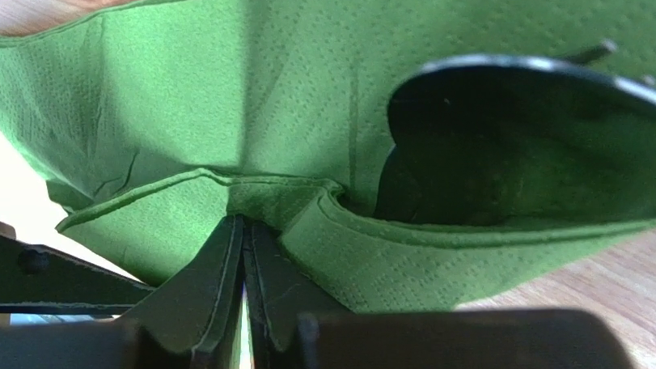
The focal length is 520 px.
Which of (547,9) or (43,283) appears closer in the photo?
(547,9)

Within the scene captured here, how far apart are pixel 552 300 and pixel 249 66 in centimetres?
7.7

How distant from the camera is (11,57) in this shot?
0.143 meters

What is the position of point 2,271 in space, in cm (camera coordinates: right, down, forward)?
(-8.4, 2.3, 12.4)

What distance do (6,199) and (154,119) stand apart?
0.198 meters

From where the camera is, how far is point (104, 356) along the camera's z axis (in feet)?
0.103

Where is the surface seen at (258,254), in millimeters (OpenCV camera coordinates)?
(-15, 15, 112)

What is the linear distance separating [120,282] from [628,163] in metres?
0.137

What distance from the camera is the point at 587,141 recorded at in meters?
0.082

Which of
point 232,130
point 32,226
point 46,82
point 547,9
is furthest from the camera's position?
point 32,226

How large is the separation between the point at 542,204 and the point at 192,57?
7.3 centimetres

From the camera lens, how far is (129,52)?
0.384ft

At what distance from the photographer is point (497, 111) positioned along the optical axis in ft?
0.278

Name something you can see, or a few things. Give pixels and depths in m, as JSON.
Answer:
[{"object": "shiny metal spoon", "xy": [578, 138], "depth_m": 0.082}]

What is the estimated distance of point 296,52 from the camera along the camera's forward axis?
0.095m

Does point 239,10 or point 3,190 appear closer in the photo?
point 239,10

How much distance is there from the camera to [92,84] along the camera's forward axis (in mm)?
135

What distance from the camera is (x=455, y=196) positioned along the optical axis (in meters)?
0.100
